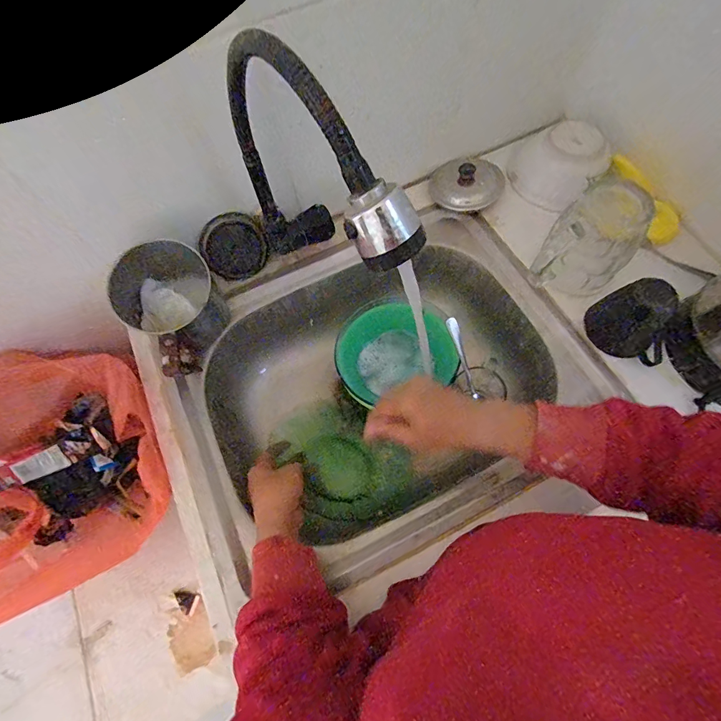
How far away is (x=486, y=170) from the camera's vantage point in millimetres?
581

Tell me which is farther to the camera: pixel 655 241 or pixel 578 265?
pixel 655 241

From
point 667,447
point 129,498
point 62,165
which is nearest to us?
point 667,447

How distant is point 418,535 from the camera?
1.375 ft

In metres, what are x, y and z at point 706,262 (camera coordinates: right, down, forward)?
(0.474, -0.134, 0.540)

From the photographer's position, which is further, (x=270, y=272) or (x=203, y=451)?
(x=270, y=272)

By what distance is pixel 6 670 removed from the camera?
49.9 centimetres

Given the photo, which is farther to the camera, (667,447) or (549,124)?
(549,124)

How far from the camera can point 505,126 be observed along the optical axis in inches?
23.06

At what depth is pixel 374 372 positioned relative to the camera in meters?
0.592

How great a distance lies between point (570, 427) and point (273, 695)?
29.5cm

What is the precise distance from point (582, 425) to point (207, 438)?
401mm

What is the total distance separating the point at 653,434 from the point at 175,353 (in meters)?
0.449

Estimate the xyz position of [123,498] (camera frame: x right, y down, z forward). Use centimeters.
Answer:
(-29.2, 16.9, 48.6)

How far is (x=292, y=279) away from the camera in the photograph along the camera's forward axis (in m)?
0.570

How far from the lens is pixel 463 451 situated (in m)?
0.379

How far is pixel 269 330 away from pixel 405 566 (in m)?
0.354

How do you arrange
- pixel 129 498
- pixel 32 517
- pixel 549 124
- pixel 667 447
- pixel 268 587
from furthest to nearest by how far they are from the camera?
pixel 549 124 > pixel 129 498 > pixel 32 517 > pixel 268 587 > pixel 667 447

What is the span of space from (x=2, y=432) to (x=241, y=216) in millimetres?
383

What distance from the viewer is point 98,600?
20.68 inches

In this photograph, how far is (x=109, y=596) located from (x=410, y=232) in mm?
605

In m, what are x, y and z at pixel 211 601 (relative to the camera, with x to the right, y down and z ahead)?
(-0.152, 0.246, 0.402)

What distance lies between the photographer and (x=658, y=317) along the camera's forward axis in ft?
1.421
